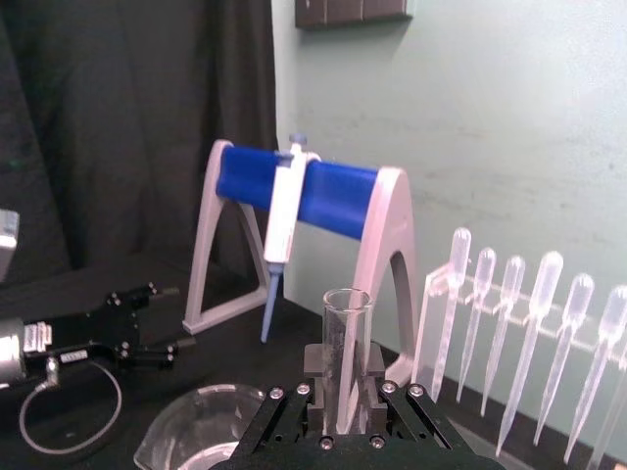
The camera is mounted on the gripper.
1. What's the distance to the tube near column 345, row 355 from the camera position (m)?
I'd say 0.139 m.
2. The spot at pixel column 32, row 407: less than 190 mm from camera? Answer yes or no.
No
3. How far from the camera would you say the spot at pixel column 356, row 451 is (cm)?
It's roughly 9.7 cm from the lens.
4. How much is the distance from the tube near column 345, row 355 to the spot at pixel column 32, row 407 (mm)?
Roughly 471 mm.
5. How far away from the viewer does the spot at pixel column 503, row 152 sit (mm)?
About 653 mm from the camera.
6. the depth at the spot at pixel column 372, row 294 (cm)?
36.7 cm.
